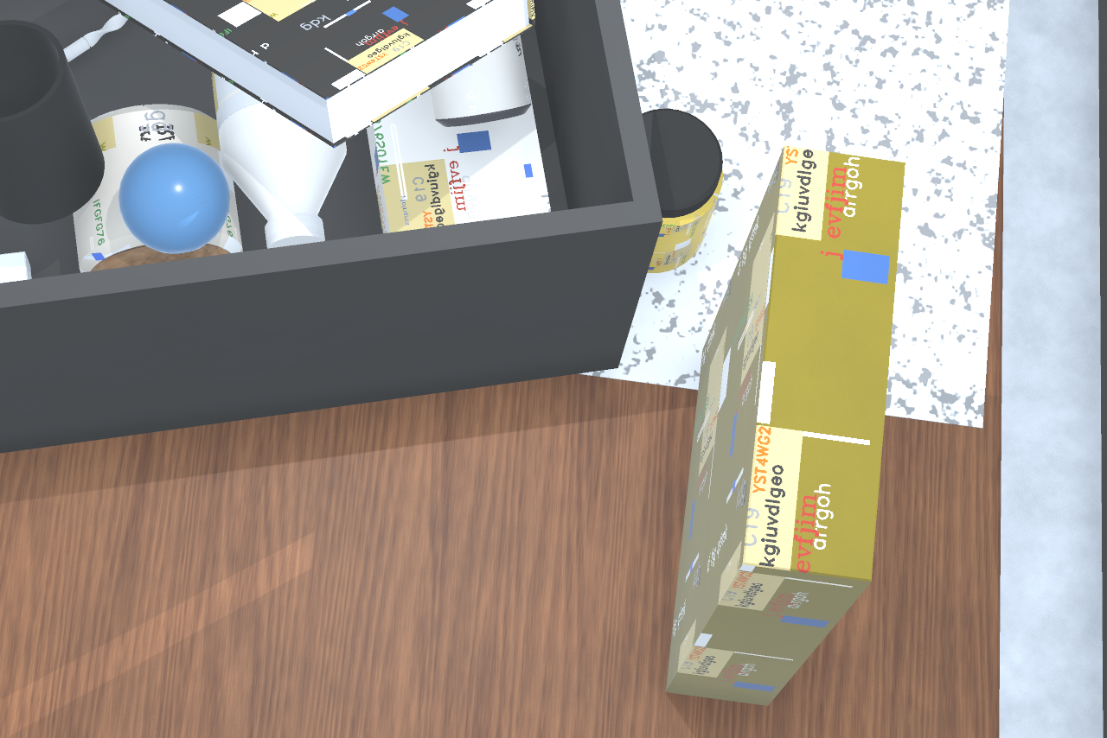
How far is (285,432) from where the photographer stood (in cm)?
133.8

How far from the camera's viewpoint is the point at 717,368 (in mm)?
1267

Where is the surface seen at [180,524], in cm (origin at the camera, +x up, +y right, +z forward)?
(-8.4, -20.2, 131.7)

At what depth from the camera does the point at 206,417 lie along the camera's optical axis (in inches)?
52.09

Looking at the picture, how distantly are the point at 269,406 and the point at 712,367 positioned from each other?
241mm

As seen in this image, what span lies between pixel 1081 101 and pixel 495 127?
0.920 metres

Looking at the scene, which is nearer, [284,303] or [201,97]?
[284,303]

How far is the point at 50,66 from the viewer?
4.106ft

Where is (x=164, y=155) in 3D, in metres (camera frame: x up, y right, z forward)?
(0.108, -0.197, 1.230)

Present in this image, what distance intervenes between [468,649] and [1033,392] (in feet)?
2.822

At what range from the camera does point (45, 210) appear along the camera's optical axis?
4.131ft

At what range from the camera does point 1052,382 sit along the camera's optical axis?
2.034m

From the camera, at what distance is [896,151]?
1.417 m

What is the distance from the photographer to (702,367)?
1.353 metres

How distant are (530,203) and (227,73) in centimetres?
22.1

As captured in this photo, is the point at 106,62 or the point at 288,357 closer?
the point at 288,357

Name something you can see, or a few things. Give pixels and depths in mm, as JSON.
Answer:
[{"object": "box", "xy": [789, 429], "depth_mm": 1056}]

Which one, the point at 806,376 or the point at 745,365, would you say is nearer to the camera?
the point at 806,376
